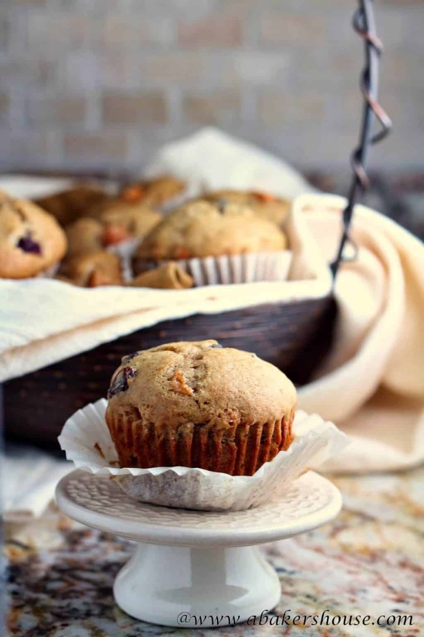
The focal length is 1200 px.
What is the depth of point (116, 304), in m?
0.546
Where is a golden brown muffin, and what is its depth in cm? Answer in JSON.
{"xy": [199, 409], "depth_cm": 43.3}
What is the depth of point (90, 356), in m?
0.567
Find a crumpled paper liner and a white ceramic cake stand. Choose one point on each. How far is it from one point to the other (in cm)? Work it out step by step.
Crumpled paper liner: pixel (198, 482), depth ≈ 42.5 cm
White ceramic cake stand: pixel (197, 546), depth ≈ 41.3 cm
Offset across the image ≈ 2.0 cm
Depth offset = 42.5 − 41.3 = 1.2 cm
Distance = √(offset across the image² + depth offset²) = √(2.0² + 1.2²) = 2.3 cm
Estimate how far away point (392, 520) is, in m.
0.564
